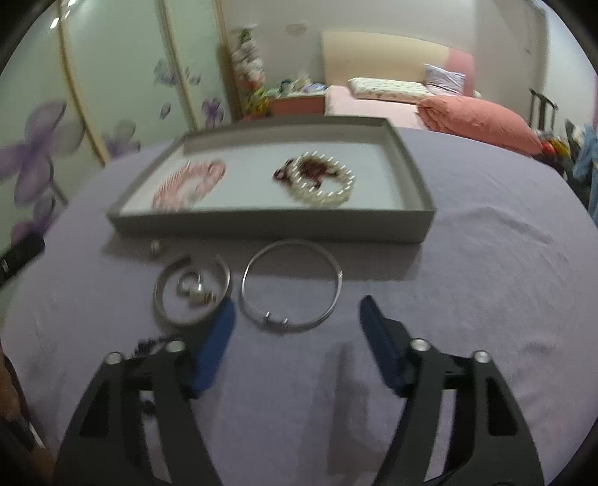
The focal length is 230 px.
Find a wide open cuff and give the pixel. <159, 299>
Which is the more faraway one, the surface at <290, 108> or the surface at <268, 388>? The surface at <290, 108>
